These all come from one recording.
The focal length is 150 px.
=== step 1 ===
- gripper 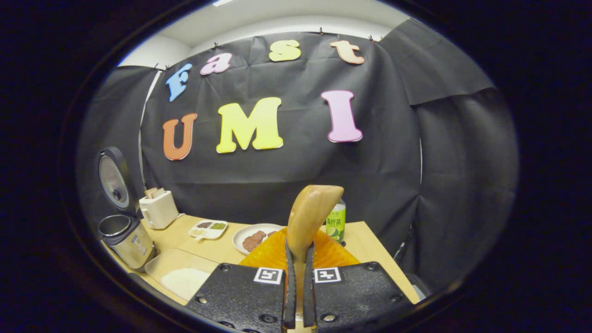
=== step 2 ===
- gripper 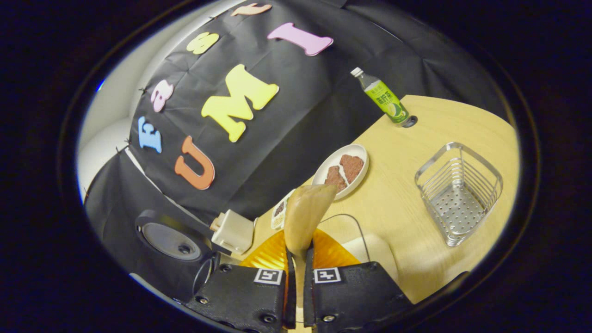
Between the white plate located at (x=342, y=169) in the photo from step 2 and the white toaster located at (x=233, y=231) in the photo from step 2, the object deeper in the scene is the white toaster.
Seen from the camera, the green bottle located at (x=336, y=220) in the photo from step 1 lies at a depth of 0.41 m.
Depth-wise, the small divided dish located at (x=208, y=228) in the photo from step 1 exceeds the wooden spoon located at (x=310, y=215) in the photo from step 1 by 0.41 m.
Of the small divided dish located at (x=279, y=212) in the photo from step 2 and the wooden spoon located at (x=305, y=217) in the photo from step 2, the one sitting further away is the small divided dish.
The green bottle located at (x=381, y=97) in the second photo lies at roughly 0.28 m from the camera.
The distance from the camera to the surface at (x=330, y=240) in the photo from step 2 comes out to 0.11 m.
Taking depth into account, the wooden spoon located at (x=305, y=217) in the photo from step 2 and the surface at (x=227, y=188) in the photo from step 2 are 0.77 m apart.
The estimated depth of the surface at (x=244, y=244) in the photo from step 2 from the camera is 0.53 m.
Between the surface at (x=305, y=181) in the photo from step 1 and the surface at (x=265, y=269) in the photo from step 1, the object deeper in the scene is the surface at (x=305, y=181) in the photo from step 1.
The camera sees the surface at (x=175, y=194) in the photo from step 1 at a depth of 0.67 m.
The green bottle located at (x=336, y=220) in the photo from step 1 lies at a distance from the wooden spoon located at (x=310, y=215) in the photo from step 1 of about 0.36 m.
